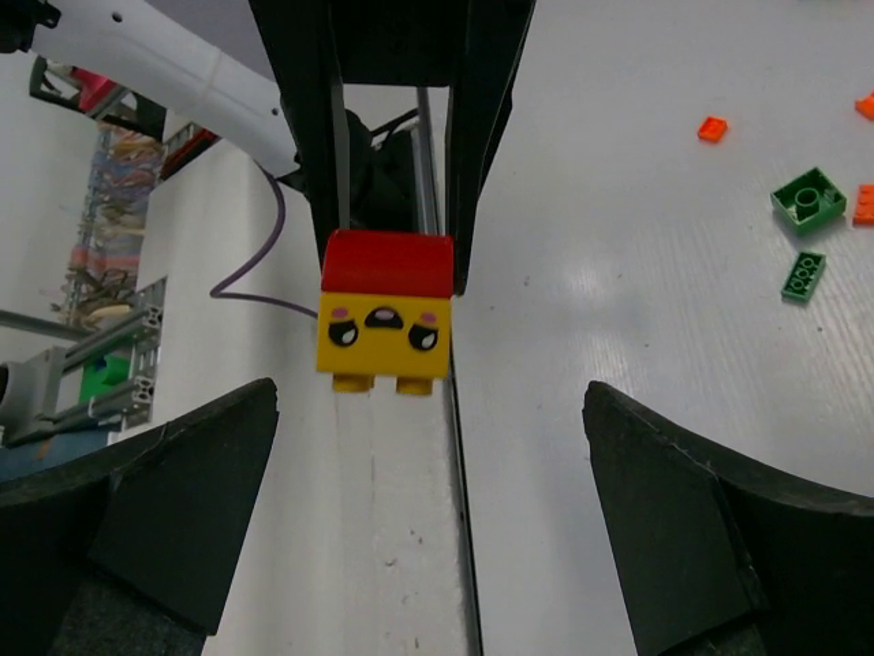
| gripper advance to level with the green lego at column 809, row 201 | 219 mm. |
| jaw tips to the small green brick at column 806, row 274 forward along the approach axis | 174 mm. |
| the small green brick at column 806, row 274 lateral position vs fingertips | Right by 243 mm. |
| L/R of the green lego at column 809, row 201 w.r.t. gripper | Right. |
